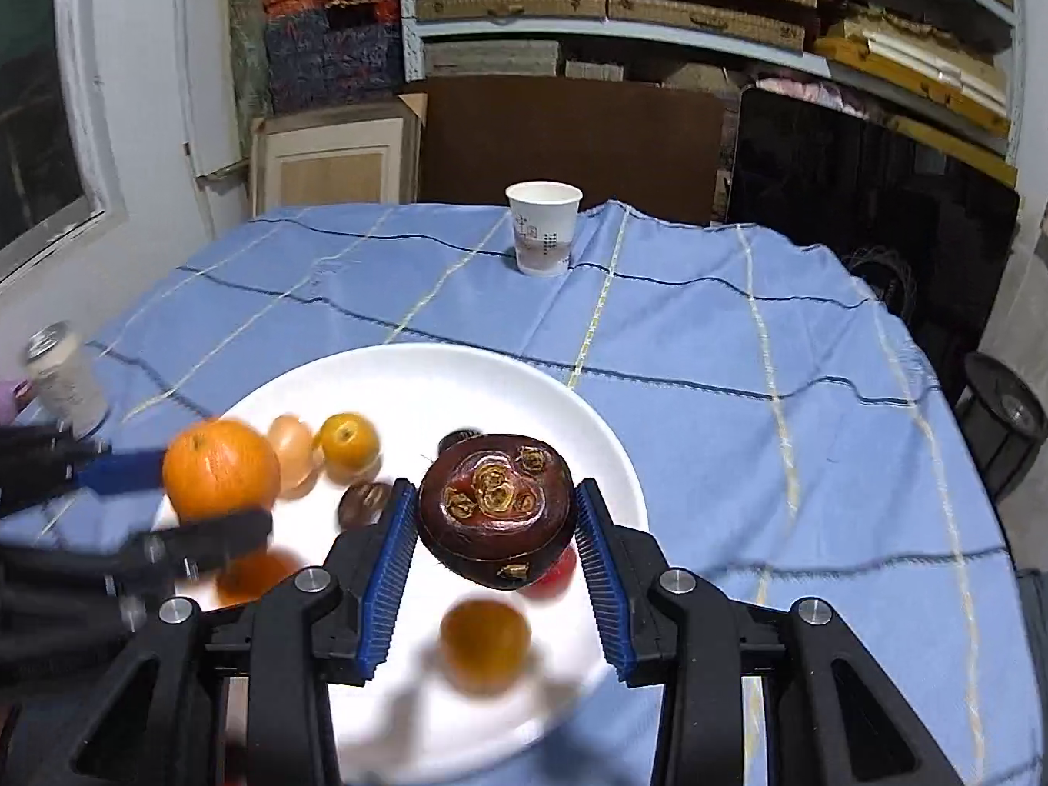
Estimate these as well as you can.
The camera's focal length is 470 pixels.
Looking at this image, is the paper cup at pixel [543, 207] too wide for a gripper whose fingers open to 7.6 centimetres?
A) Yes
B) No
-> B
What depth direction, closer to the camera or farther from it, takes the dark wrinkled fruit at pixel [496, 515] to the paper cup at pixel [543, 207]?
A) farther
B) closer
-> A
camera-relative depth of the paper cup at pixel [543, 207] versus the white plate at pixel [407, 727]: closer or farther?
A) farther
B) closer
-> A
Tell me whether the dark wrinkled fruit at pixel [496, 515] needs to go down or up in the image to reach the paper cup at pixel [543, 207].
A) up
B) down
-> A
